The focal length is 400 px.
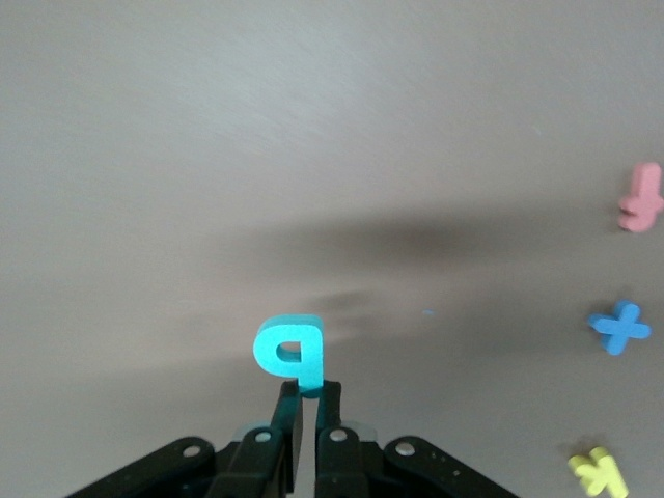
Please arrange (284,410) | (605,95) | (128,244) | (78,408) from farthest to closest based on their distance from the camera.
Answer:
(78,408) > (128,244) > (605,95) > (284,410)

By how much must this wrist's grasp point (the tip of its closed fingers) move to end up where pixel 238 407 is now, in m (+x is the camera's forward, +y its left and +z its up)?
(0.076, 0.048, -0.030)

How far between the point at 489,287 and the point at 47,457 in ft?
0.957

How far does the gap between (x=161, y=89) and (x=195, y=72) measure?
0.065ft

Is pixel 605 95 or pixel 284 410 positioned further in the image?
pixel 605 95

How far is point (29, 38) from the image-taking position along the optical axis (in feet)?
0.649

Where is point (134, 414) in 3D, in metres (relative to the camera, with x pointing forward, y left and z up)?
(0.245, 0.123, -0.099)

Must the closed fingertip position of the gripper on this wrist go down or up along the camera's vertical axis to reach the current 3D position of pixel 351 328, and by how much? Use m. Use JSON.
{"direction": "up", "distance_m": 0.020}

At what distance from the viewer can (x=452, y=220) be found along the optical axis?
0.210 metres

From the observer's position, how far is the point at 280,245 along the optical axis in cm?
21.7

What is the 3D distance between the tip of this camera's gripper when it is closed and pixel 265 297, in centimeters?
7.6

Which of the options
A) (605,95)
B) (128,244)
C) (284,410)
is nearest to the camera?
(284,410)

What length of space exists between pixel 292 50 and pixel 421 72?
64 mm

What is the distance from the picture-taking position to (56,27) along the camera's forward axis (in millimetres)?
196

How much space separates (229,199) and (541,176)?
16.1cm

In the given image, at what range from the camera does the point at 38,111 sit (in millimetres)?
206

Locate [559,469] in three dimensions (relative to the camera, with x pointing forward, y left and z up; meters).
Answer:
(0.241, -0.136, -0.131)

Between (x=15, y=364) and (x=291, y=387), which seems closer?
(x=291, y=387)

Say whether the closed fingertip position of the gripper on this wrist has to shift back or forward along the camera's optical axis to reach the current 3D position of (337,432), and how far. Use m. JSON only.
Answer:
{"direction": "back", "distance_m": 0.045}

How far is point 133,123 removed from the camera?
205 millimetres

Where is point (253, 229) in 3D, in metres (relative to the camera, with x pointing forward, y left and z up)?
(0.215, 0.044, 0.013)

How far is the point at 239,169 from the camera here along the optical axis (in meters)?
0.208

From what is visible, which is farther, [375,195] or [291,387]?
[375,195]

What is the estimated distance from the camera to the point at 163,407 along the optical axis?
24.3 cm

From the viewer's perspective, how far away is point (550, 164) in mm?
201

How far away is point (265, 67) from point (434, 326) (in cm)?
16.1

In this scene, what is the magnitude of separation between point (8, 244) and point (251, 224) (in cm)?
13.9
